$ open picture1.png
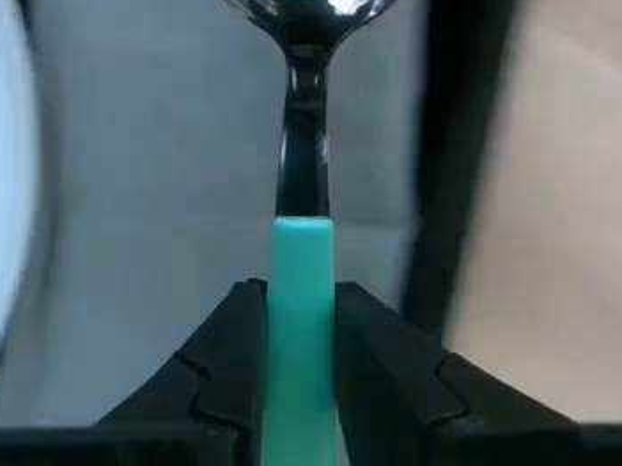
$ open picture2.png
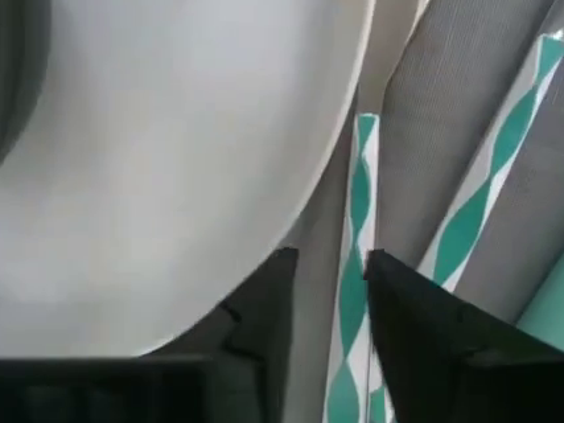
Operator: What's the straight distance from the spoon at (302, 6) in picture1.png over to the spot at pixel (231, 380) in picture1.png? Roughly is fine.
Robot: 7 cm
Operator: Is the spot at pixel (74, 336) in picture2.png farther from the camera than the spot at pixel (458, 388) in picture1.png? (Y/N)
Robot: Y
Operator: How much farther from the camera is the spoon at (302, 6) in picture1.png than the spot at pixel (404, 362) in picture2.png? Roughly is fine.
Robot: 2 cm
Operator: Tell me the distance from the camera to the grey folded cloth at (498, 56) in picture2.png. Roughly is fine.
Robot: 10 cm
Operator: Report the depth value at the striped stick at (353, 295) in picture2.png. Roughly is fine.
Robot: 13 cm
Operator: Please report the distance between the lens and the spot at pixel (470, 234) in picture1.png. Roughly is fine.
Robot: 17 cm
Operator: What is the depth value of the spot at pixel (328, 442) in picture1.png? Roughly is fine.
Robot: 10 cm
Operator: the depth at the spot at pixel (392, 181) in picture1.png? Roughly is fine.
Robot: 17 cm
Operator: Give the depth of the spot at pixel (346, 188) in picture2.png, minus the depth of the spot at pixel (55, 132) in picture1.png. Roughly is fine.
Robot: -5 cm
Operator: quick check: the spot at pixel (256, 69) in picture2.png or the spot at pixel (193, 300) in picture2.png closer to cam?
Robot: The spot at pixel (256, 69) in picture2.png
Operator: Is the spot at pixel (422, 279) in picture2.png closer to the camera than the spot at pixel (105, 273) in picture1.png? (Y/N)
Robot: Y
